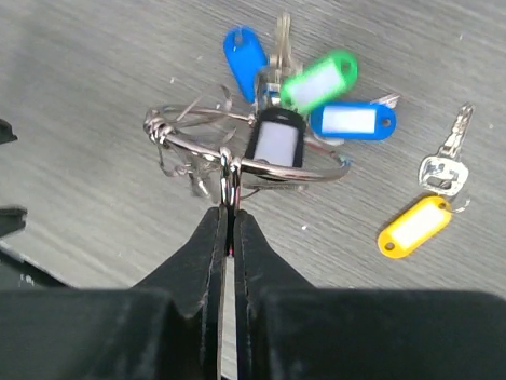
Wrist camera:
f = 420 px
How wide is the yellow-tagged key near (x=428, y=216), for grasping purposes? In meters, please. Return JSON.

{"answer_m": 0.021}

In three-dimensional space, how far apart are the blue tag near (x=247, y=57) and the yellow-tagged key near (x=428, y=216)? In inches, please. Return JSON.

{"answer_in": 5.6}

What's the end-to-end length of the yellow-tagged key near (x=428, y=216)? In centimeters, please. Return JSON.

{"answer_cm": 4.8}

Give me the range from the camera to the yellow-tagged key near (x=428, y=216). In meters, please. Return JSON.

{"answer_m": 0.247}

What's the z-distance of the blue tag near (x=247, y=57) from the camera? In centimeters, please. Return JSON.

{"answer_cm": 25.1}

